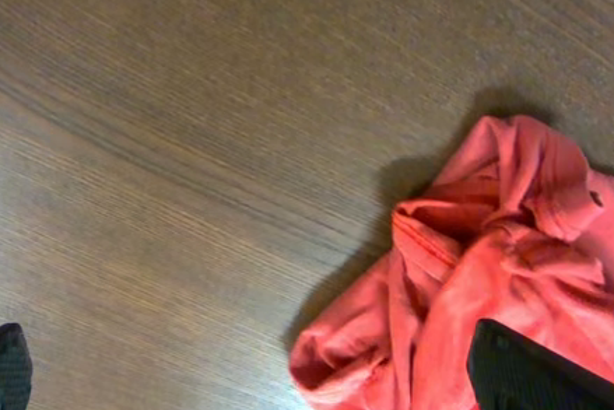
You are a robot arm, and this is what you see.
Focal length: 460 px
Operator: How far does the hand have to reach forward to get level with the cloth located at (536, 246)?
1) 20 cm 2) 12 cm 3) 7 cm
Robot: 2
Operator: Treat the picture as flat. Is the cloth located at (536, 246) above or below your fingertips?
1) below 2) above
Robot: 2
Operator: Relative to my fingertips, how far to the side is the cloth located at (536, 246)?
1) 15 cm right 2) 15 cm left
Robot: 1
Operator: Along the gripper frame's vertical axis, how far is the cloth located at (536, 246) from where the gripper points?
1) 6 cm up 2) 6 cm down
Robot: 2
